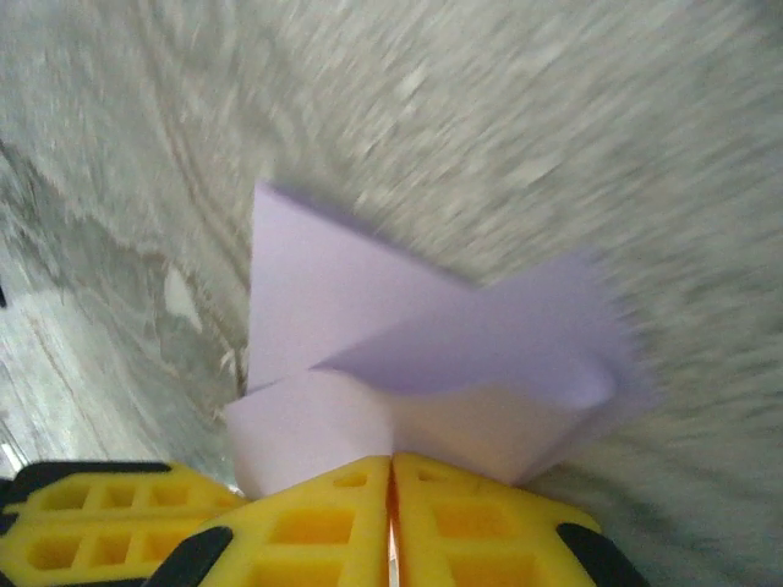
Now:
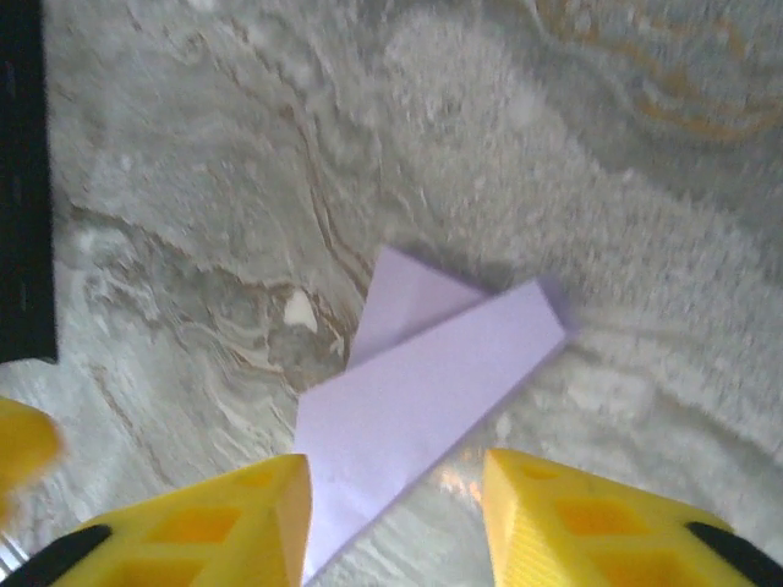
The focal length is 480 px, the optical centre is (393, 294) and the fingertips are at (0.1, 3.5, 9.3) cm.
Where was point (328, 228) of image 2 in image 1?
[189, 169]
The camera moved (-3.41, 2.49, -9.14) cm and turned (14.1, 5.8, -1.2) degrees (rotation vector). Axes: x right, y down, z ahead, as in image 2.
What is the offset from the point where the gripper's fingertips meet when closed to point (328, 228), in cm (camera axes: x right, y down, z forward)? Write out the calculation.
Match in image 1: (189, 169)
Lens distortion: small
Without the rotation = (189, 169) rotated by (-14.1, -5.8, 1.2) degrees = (139, 282)
Parallax in x = 139 - 328 = -189 px
Pixels from centre = 139 - 393 = -254 px
Depth = (focal length · move right - pixels from centre · move ahead) / parallax = (480 · (-3.41) - (-254) · (-9.14)) / (-189) = (-1636.8 - 2321.56) / (-189) = -3958.36 / (-189) = 20.9 cm
Right of the camera = (x - centre x) · depth / focal length = (328 - 393) · 20.9 / 480 = -2.8 cm
Down from the camera = (y - centre y) · depth / focal length = (228 - 294) · 20.9 / 480 = -2.9 cm
Offset = (right, down, depth) - fingertips = (-2.8, -2.9, 20.9) - (0.1, 3.5, 9.3) = (-2.9, -6.4, 11.6) cm
Would the fingertips close on that exact spot? no
